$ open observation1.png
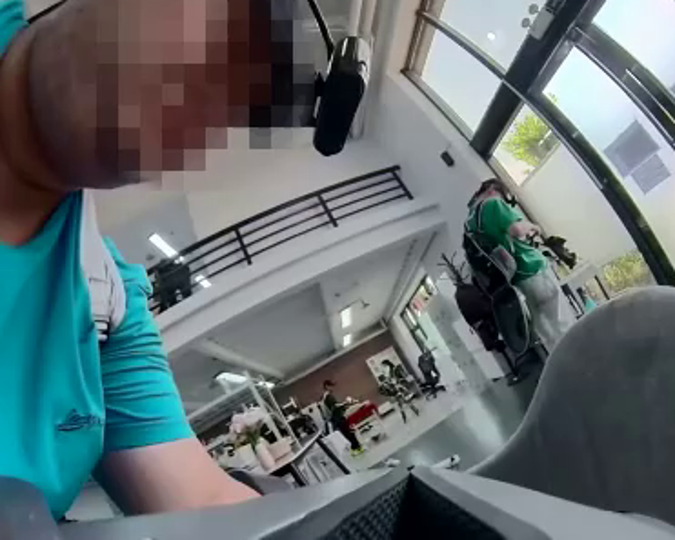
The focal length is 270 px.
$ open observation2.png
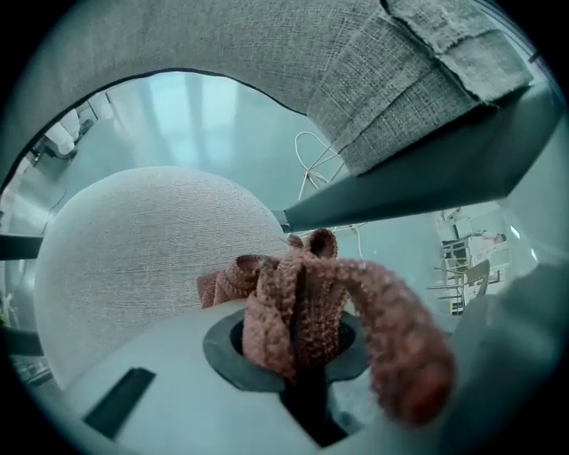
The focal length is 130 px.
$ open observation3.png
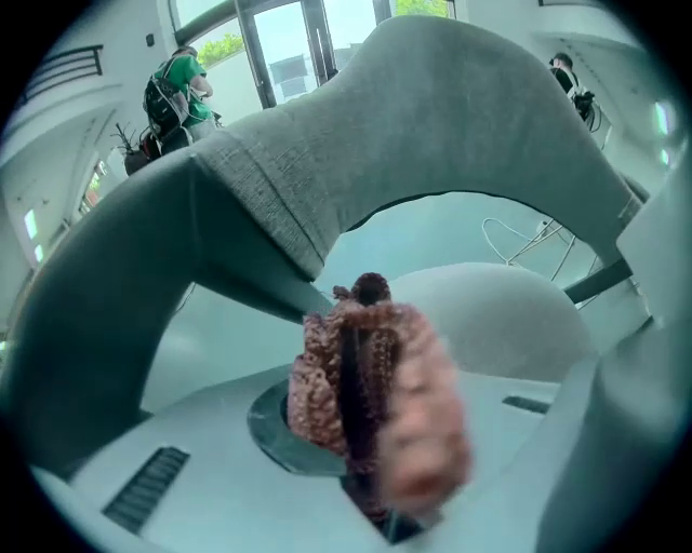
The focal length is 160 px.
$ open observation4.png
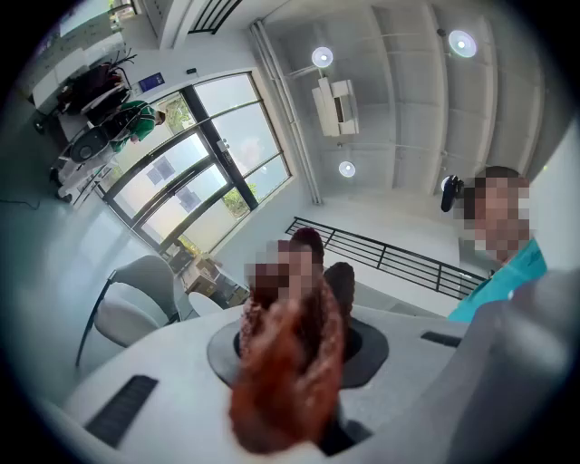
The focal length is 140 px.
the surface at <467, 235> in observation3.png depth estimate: 0.83 m
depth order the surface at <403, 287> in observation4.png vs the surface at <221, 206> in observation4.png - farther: The surface at <221, 206> in observation4.png
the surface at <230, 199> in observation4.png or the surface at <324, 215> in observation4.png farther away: The surface at <324, 215> in observation4.png
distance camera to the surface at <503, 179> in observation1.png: 2.80 m
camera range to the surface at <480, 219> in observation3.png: 0.91 m
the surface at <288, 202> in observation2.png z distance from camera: 0.66 m
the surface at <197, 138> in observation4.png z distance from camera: 2.24 m
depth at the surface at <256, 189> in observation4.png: 3.82 m
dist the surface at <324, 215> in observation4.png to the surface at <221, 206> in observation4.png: 3.24 m
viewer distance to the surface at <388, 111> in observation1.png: 3.99 m
